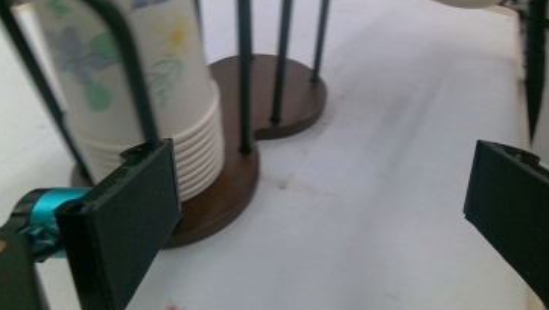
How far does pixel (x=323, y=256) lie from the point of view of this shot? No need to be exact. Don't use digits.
Seventeen centimetres.
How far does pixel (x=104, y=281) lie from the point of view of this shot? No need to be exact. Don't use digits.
Seven centimetres.
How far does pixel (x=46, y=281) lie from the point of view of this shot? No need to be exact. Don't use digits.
Sixteen centimetres.
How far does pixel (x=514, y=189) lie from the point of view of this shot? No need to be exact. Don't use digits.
Eight centimetres.
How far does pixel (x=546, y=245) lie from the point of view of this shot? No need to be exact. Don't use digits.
Seven centimetres.
